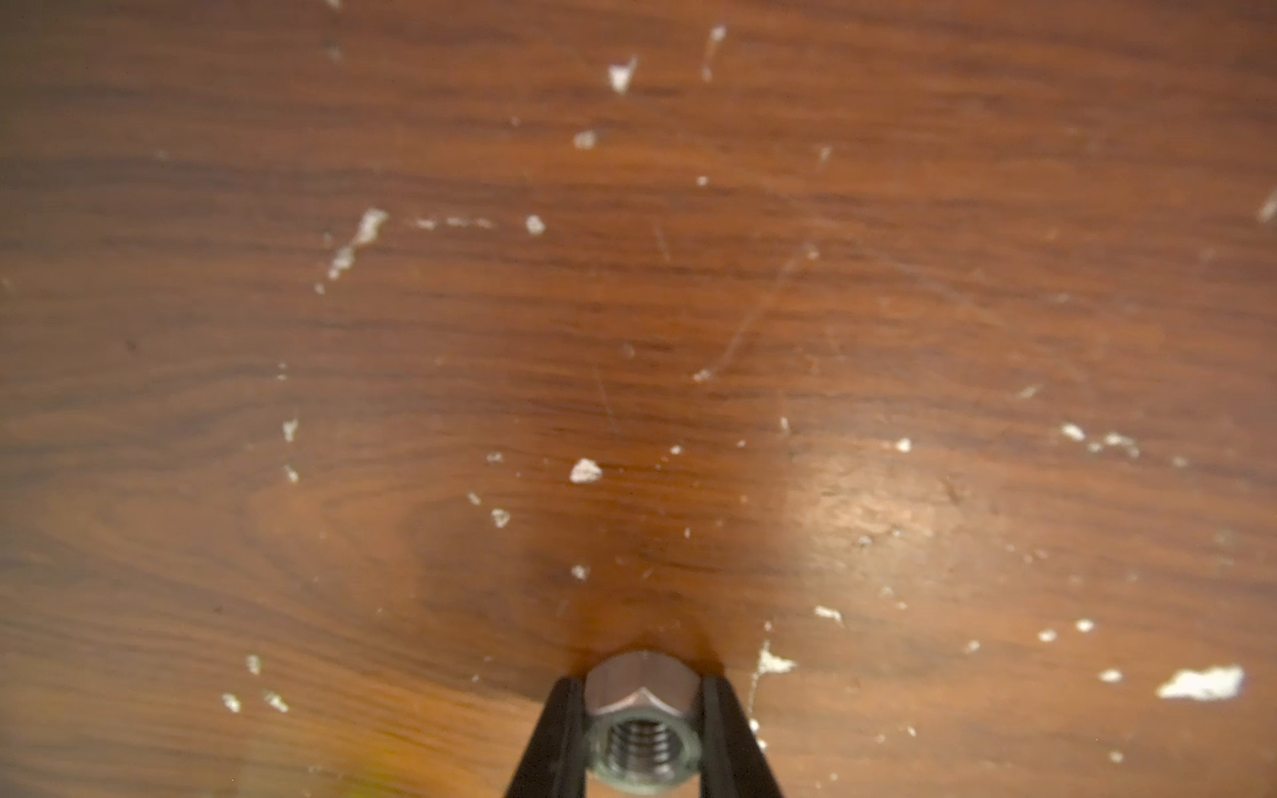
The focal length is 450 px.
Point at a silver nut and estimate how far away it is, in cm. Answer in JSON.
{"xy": [640, 688], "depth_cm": 8.1}
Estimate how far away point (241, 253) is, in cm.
6.6
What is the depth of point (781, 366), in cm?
6.8
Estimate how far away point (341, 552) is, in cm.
8.4
